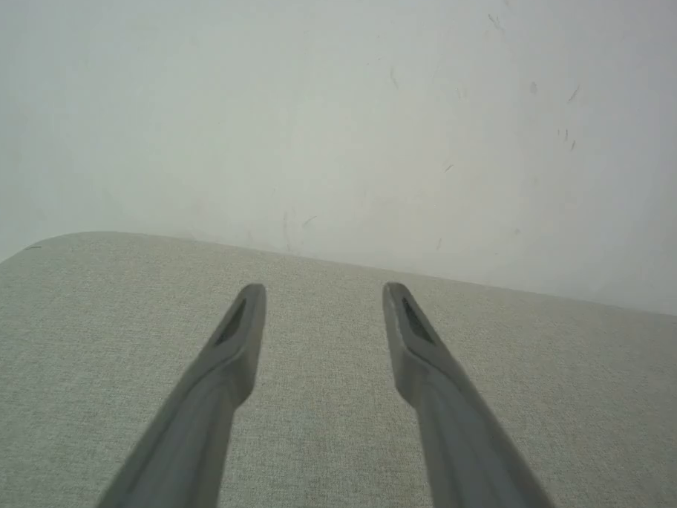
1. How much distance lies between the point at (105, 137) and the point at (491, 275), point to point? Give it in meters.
0.664 meters.
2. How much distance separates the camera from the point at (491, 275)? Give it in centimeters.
66.6 centimeters.
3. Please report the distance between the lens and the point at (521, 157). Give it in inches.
22.0 inches.
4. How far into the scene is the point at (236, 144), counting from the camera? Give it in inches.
21.1 inches.
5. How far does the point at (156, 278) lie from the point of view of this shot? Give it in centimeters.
36.0 centimeters.
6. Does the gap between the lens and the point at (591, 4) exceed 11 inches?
Yes.
